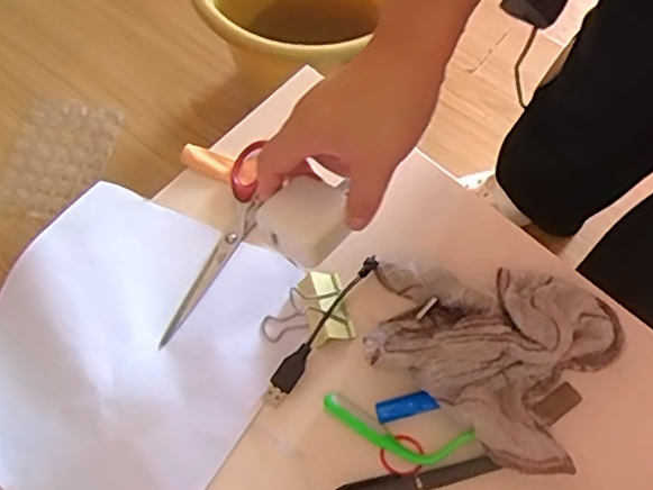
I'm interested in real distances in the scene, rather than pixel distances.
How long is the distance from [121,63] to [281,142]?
2.905 ft

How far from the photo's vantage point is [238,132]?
20.82 inches

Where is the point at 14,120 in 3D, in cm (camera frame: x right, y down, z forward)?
(-51.4, -20.4, 105.6)

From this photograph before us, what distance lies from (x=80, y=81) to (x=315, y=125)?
901 millimetres

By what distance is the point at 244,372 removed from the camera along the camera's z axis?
0.449 m

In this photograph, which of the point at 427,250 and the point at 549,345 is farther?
the point at 427,250

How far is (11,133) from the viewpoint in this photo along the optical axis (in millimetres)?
1052

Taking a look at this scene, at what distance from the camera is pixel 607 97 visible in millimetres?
678

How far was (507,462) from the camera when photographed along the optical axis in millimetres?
394

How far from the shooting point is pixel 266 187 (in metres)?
0.399

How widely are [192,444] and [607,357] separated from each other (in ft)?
0.930

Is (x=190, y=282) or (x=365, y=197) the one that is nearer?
(x=365, y=197)

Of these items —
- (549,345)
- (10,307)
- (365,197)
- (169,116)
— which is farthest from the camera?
(169,116)

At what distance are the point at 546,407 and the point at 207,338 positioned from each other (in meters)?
0.238

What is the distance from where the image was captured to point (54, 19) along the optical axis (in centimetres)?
115.2

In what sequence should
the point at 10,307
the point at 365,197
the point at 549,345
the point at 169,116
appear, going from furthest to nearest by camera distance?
the point at 169,116, the point at 10,307, the point at 549,345, the point at 365,197

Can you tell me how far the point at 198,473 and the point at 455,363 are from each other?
183mm

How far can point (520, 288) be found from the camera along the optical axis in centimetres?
44.9

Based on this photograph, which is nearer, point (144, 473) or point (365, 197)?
point (365, 197)

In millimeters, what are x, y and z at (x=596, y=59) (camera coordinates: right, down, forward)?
(272, -188, 655)

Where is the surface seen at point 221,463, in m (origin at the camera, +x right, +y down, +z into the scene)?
(-0.069, 0.145, 0.428)

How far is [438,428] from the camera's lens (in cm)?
42.5

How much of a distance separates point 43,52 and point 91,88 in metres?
0.109
